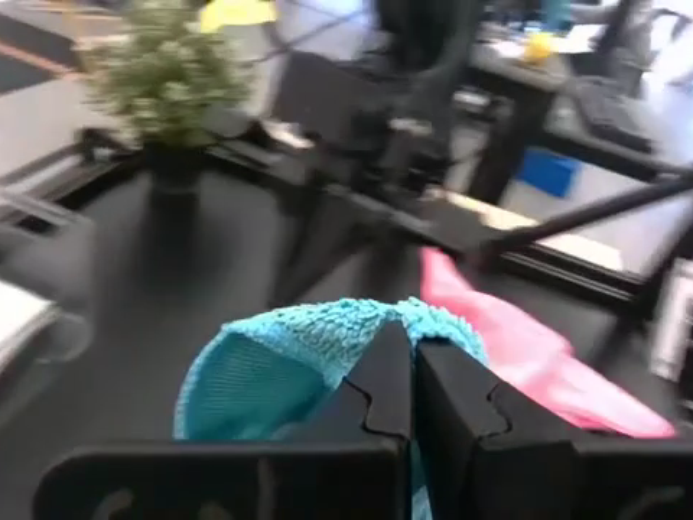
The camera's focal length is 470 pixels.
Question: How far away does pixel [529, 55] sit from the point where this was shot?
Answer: About 108.5 cm from the camera.

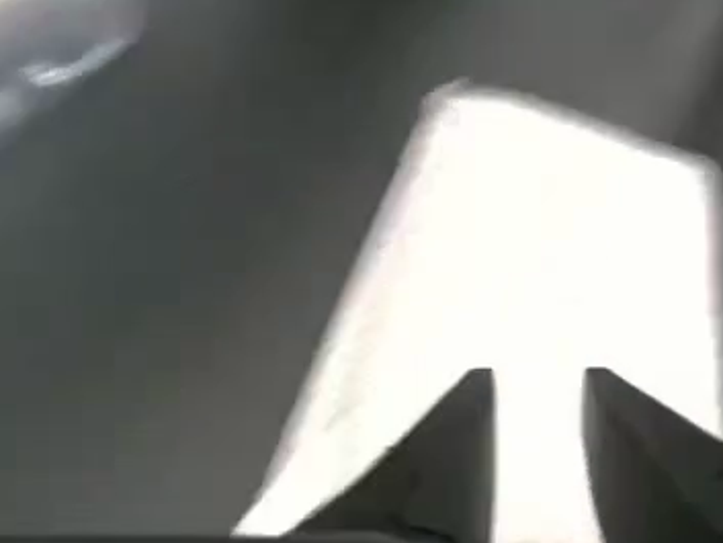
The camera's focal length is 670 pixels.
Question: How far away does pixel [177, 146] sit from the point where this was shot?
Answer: About 25.9 cm from the camera.

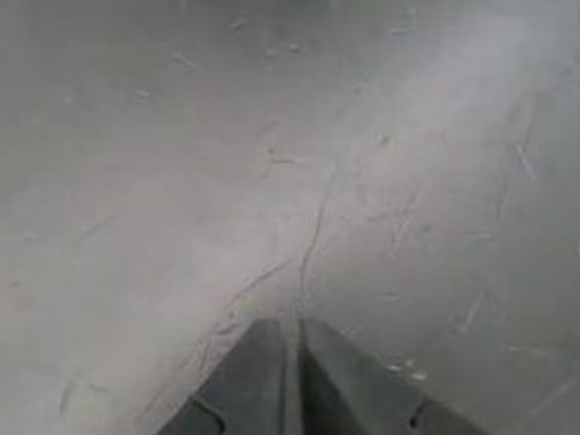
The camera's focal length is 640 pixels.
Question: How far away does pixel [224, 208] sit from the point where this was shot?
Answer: About 21.1 cm from the camera.

